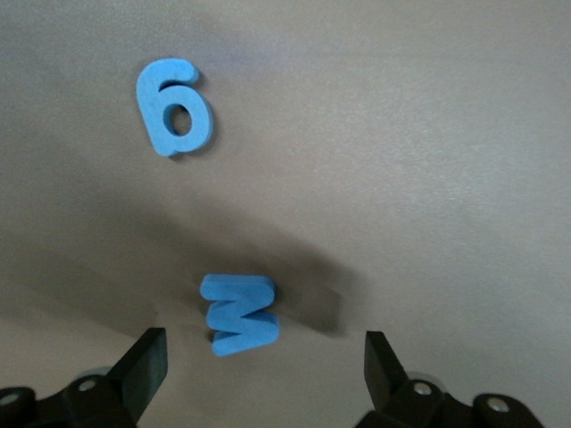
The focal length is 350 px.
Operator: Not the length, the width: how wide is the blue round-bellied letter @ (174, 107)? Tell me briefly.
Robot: Somewhere near 2.3 cm.
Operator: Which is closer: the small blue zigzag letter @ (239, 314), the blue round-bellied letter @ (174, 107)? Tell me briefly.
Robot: The blue round-bellied letter, I think.
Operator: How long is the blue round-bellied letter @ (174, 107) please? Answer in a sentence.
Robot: It measures roughly 3.3 cm.
